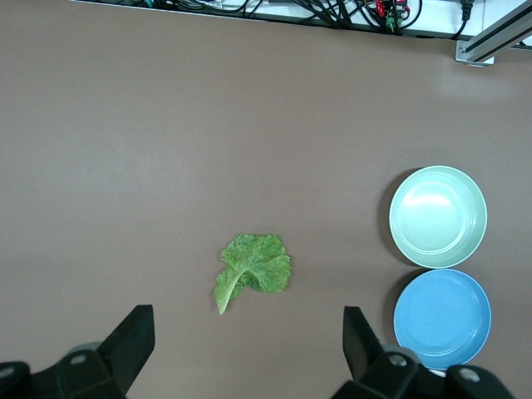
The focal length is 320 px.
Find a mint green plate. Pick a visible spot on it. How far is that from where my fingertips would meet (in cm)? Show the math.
Where the fingertips would meet: pixel (248, 324), depth ≈ 16.4 cm
Mint green plate: pixel (438, 212), depth ≈ 63.4 cm
Ahead = object depth − fingertip depth = 63.4 − 16.4 = 47.0 cm
Right of the fingertips ≈ 34.7 cm
Down from the fingertips ≈ -4.4 cm
Straight-line distance = √(ahead² + right² + down²) = √(47.0² + 34.7² + (-4.4)²) = 58.6 cm
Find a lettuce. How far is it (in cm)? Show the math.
Pixel: (258, 261)
Opposite edges: (216, 279), (286, 252)
Size in pixels = √((286 − 216)² + (279 − 252)²) = 75 px
True size ≈ 14.1 cm
Distance = focal length × true size / size in pixels = 320 × 14.1 / 75 = 60.2 cm
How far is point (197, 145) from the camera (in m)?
0.61
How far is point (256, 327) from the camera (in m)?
0.61
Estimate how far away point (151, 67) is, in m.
0.60
